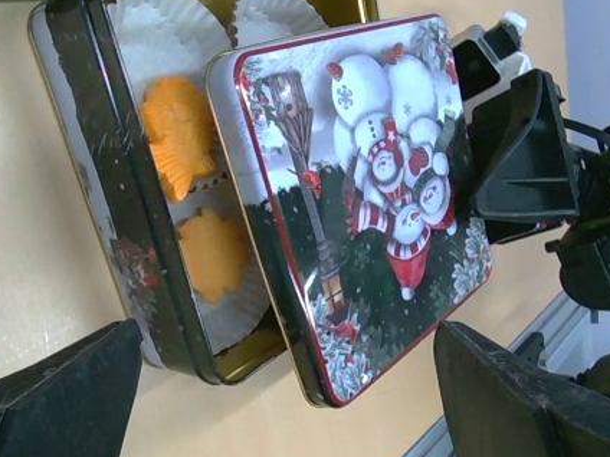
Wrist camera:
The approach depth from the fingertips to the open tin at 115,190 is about 9 cm.
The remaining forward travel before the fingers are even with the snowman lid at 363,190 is 12 cm.
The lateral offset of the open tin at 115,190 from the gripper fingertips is 7 cm to the left.
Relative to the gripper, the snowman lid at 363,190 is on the right.
